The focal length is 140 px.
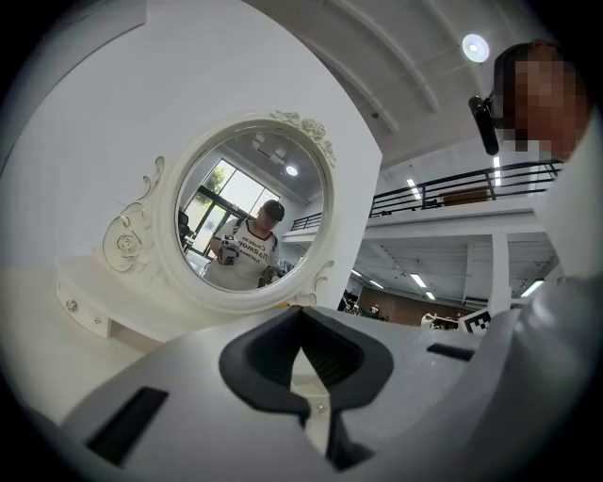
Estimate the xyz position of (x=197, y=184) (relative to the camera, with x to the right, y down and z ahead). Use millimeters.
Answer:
(-282, -148, 320)

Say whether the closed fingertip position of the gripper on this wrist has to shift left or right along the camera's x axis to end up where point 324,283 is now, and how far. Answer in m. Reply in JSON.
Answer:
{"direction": "right", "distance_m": 0.078}

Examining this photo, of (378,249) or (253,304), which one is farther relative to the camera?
(378,249)

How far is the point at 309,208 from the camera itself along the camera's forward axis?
0.510 metres

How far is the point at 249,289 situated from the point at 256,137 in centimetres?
48.3

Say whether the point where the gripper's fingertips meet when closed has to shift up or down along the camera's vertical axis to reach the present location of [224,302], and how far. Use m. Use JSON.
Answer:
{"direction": "down", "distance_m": 0.112}

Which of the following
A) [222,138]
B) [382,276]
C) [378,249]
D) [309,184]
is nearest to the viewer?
[222,138]

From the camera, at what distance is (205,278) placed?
32.6cm

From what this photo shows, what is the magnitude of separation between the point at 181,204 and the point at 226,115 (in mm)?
295

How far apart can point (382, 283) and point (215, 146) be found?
6.577 m

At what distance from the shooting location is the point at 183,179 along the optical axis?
28.3cm

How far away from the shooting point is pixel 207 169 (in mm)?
333

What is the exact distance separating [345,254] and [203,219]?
520 millimetres

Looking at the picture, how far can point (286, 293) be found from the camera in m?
0.397

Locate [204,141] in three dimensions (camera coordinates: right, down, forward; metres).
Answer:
(-0.257, -0.260, 0.291)

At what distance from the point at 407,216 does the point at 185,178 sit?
3022mm

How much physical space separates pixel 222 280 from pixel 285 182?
37.5cm

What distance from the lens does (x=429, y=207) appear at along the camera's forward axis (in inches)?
84.20

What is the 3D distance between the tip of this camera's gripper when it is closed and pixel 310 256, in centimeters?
35.6

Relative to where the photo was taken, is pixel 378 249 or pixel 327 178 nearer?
pixel 327 178

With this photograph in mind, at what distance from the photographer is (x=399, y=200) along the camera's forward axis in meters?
2.927

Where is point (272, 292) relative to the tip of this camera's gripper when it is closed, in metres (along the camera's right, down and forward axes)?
(-0.088, 0.103, 0.276)

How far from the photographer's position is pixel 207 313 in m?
0.294

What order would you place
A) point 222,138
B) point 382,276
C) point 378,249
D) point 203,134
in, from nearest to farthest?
1. point 203,134
2. point 222,138
3. point 378,249
4. point 382,276

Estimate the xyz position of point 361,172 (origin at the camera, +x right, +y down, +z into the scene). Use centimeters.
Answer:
(30.7, -33.4, 64.7)

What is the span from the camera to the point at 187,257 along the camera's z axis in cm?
30.4
